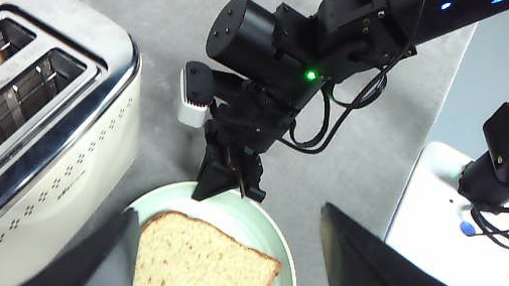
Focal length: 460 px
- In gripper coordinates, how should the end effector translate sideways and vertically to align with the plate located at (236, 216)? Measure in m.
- 0.005 m to the right, then 0.227 m down
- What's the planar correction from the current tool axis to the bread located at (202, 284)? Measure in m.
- 0.029 m to the left, then 0.239 m down
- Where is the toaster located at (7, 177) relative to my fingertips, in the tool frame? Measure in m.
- 0.155 m to the left, then 0.085 m down, then 0.175 m forward
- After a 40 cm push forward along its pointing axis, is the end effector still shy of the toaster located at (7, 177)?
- no
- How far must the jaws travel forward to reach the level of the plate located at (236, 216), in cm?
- 34.0 cm
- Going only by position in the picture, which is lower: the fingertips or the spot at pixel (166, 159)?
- the fingertips
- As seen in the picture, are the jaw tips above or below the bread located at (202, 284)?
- above
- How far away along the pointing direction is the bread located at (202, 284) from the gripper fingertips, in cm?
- 24.5 cm
